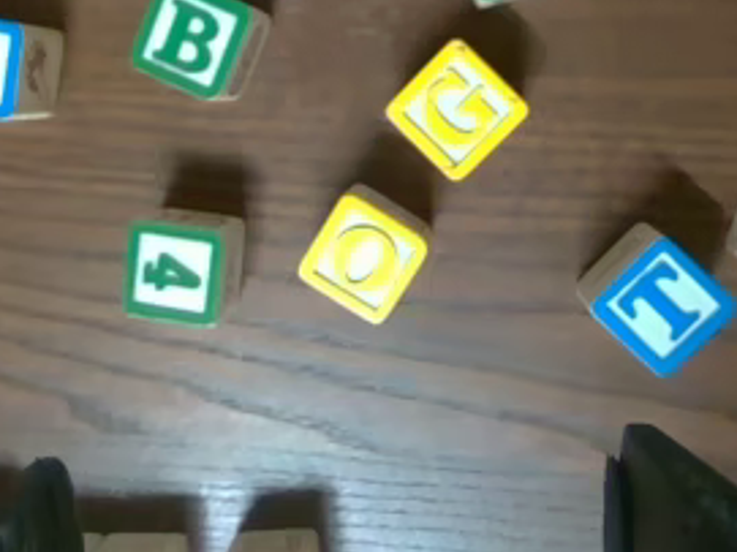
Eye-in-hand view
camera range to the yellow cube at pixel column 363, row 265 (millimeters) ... 261
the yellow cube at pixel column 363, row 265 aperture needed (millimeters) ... 30
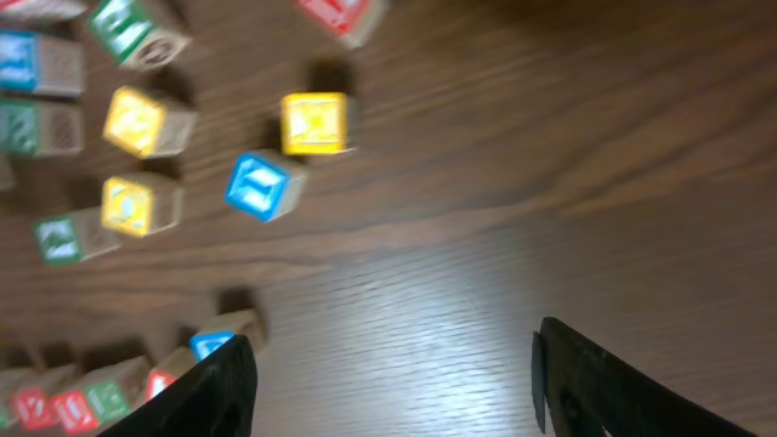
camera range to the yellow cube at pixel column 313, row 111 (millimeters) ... 203
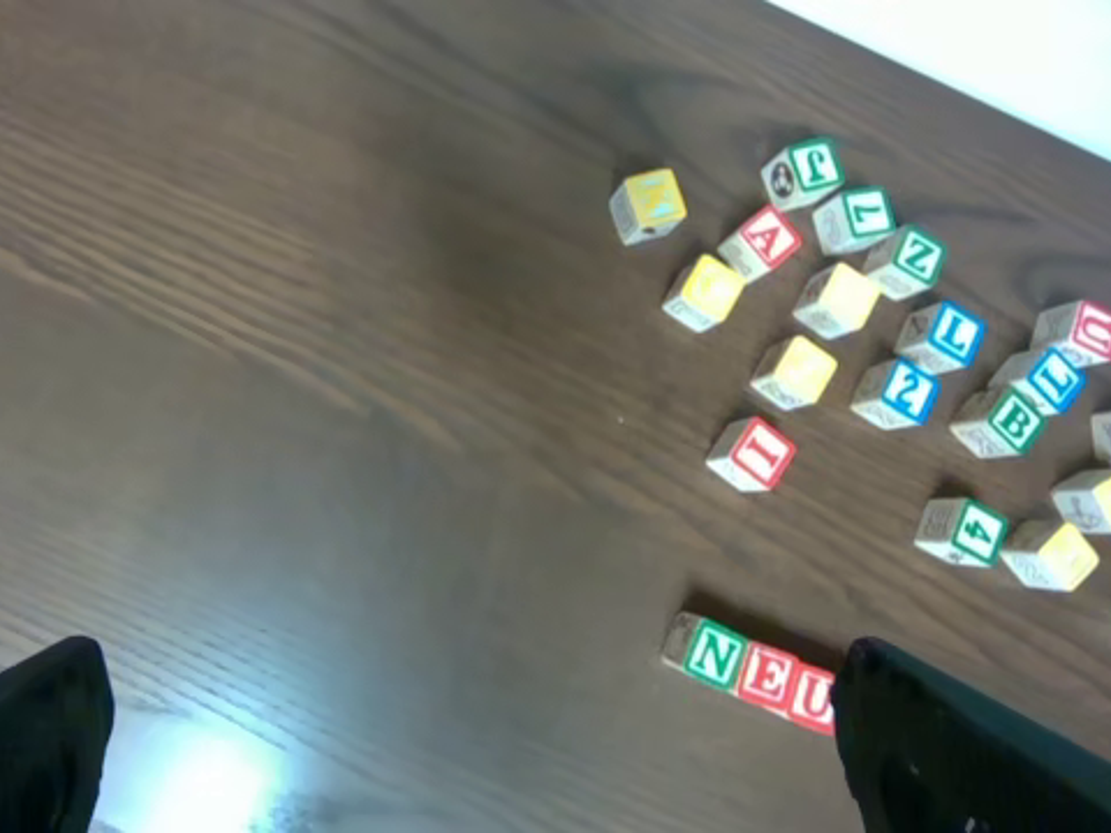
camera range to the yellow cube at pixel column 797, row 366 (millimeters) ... 425
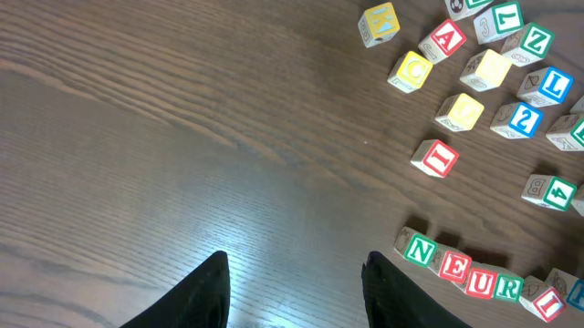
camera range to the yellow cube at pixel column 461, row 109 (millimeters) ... 309
